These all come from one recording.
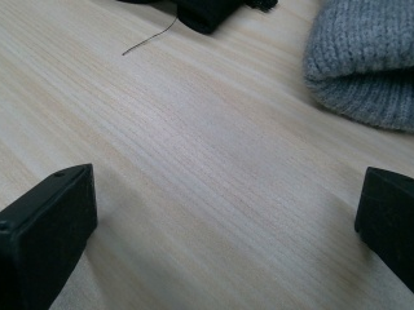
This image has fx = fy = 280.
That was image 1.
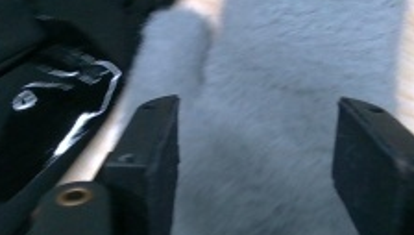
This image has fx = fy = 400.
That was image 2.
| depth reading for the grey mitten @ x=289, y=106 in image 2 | 15.6 centimeters. |
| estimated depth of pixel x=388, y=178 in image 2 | 7.3 centimeters. |
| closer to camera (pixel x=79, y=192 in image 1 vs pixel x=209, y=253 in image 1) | Pixel x=79, y=192 in image 1. |
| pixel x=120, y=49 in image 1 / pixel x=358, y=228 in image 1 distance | 12.8 centimeters. |
